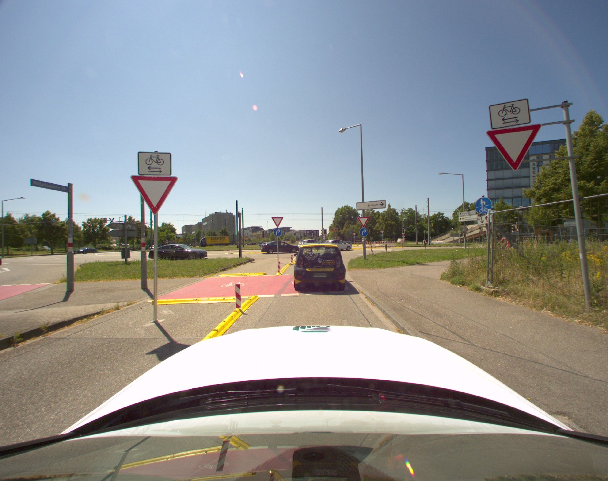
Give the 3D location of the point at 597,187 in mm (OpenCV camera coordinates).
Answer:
(27895, -4920, 21940)

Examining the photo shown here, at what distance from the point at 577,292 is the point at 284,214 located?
1414cm

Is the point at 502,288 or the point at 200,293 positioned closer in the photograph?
the point at 502,288

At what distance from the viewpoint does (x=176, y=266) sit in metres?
13.1

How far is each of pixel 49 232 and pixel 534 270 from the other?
7733 centimetres

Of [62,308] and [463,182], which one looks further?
[463,182]

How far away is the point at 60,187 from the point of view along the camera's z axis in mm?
7434

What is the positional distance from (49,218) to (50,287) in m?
60.7

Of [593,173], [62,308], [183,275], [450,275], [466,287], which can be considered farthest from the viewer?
[593,173]

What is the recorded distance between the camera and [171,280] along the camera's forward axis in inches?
369

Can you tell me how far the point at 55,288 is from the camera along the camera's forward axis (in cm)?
840

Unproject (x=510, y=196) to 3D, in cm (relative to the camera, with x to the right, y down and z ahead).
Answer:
(6092, -1263, 6867)

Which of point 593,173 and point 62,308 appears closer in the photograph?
point 62,308

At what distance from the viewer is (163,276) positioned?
33.1ft

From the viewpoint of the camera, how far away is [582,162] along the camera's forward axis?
23.3 metres

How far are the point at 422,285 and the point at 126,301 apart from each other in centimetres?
807

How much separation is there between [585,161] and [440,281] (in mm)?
29677

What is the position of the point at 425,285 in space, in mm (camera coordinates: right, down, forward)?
(3540, 1372, 6863)

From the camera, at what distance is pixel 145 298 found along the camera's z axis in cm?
629

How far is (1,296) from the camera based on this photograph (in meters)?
7.04

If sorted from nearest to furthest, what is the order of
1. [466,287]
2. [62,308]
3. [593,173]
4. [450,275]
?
[62,308]
[466,287]
[450,275]
[593,173]

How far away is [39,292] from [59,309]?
14.4 feet

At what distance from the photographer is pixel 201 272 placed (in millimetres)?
10501
